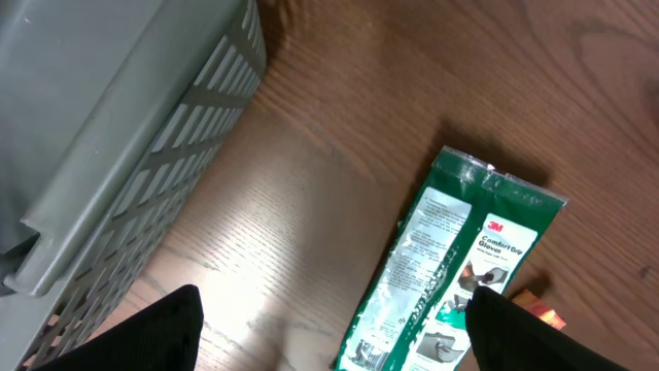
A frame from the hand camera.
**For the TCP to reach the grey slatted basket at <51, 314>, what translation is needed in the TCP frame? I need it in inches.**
6 inches to the left; 2 inches down; 2 inches forward.

